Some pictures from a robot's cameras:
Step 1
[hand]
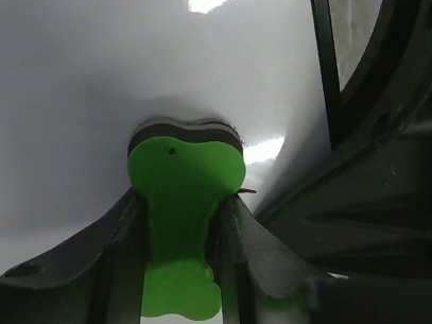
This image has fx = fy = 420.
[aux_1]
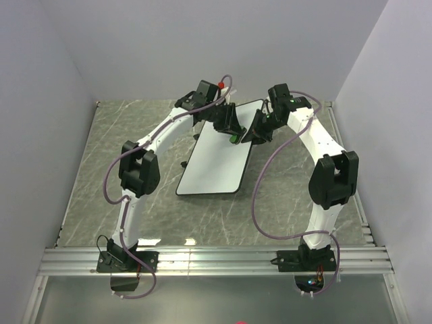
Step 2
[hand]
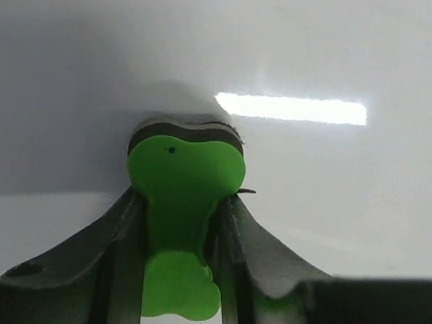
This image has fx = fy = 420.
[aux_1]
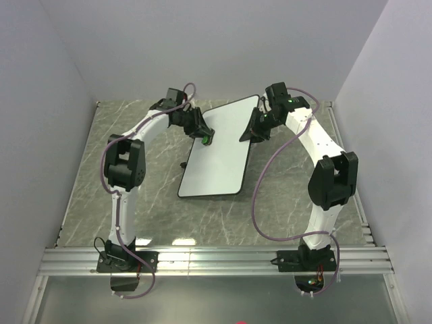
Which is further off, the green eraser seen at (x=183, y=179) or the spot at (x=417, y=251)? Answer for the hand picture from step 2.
the spot at (x=417, y=251)
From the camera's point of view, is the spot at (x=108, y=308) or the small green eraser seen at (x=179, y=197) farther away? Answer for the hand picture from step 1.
the small green eraser seen at (x=179, y=197)
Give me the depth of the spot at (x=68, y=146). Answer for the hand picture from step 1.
around 134 mm
